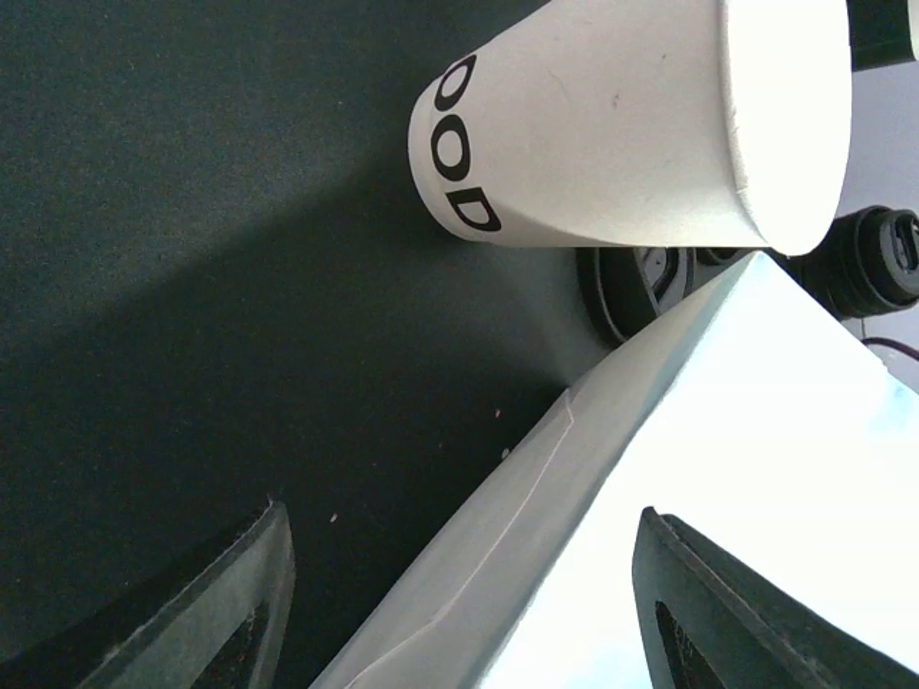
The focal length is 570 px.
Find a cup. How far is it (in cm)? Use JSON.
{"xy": [626, 122], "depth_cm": 12.4}
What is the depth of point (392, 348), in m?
0.19
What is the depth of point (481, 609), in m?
0.13
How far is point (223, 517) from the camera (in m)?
0.15
